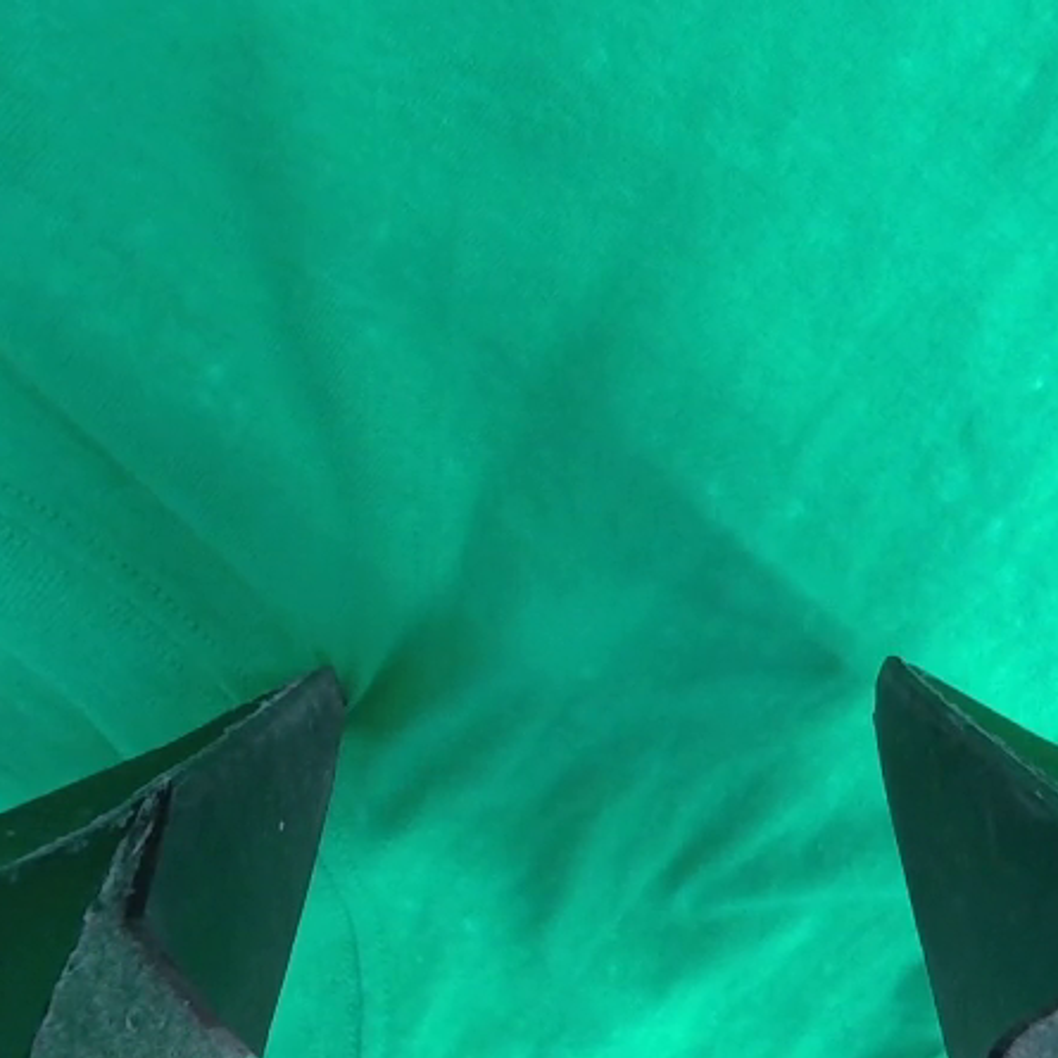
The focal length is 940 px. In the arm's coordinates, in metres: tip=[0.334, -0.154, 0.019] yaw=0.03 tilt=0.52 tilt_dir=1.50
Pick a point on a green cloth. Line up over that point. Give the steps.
Green cloth: at (588, 374)
Going straight down, the gripper lands at: (602, 675)
Gap right in the image ≈ -0.001 m
Gap up in the image ≈ 0.050 m
Image right, in the arm's axes = (cos(yaw), sin(yaw)) = (cos(0.03), sin(0.03)) = (1.000, 0.030)
Image up, in the arm's axes = (-sin(yaw), cos(yaw)) = (-0.030, 1.000)
Move = gap right × image right + gap up × image up = -0.001 × (1.000, 0.030) + 0.050 × (-0.030, 1.000) = (-0.003, 0.050) m
New position = tip + move = (0.334, -0.154) + (-0.003, 0.050) = (0.331, -0.104) m
Length of the move = √((-0.003)² + 0.050²) = 0.050 m
Lined up before moving (within 0.02 m)? 0.050 ≥ 0.02, so no
